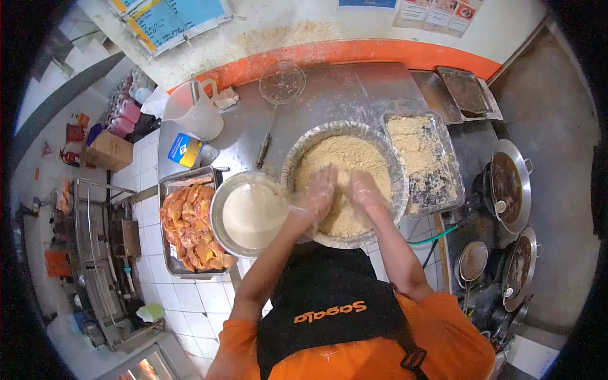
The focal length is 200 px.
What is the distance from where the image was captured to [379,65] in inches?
27.31

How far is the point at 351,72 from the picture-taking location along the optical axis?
2.262 ft

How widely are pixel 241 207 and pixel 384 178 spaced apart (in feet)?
1.517

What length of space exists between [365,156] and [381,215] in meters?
0.236

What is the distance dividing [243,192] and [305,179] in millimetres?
223

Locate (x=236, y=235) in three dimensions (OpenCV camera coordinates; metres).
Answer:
(-0.223, 0.140, 0.562)

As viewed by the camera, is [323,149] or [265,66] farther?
[265,66]

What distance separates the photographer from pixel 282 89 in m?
0.665

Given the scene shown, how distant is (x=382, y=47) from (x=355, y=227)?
0.729 m

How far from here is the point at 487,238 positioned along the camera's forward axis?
2.095 feet

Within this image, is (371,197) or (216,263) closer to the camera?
(371,197)

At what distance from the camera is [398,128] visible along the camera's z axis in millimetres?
621

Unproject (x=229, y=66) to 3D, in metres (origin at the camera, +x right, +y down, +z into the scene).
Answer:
(-0.289, -0.454, 0.562)

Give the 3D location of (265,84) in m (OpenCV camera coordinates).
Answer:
(-0.164, -0.405, 0.651)

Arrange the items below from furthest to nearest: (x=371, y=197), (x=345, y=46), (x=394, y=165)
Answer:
(x=345, y=46) → (x=394, y=165) → (x=371, y=197)

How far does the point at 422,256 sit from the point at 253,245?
1.331 m

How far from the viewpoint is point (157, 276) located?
138.3cm

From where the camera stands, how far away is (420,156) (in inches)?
23.94

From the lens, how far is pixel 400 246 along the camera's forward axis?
1.198ft

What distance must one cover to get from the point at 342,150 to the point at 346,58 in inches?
17.57

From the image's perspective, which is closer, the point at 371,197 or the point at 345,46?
the point at 371,197

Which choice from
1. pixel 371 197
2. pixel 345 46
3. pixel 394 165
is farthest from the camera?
pixel 345 46

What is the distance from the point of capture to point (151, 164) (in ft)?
5.274
